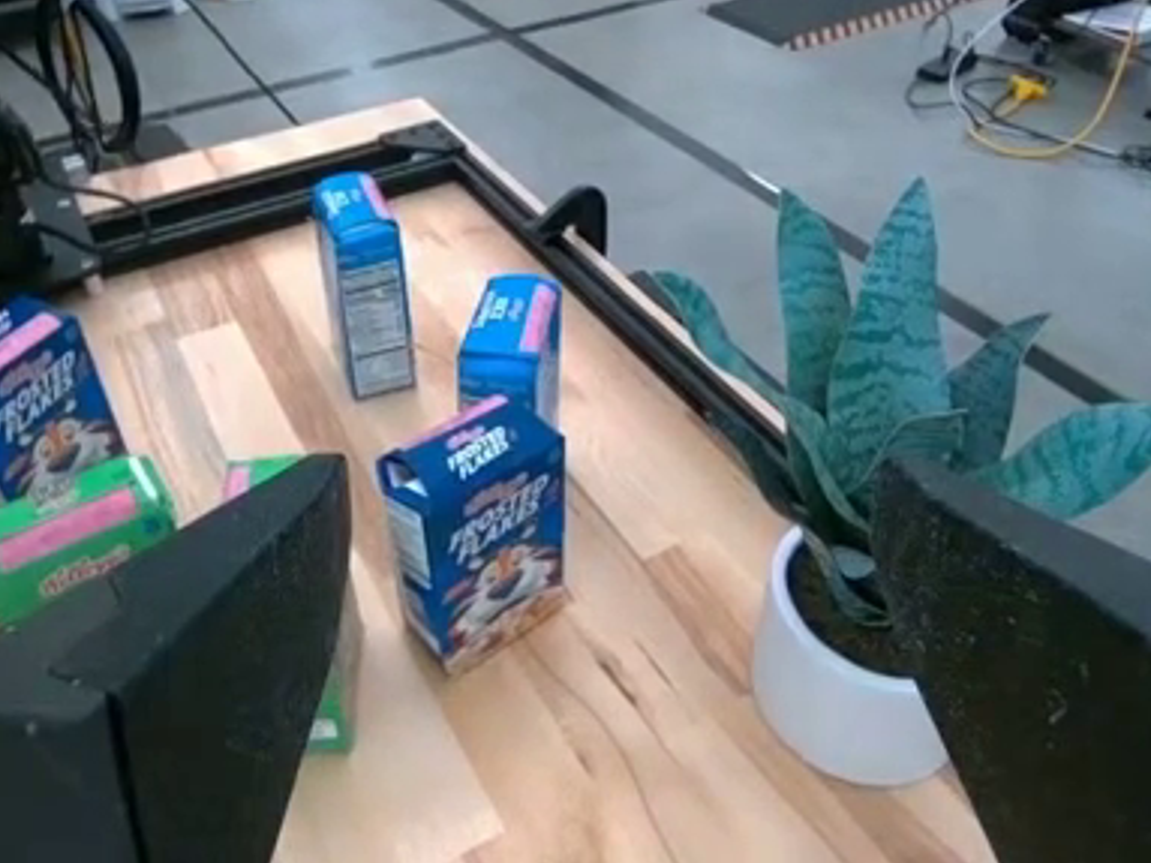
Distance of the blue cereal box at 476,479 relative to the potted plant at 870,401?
About 17 centimeters.
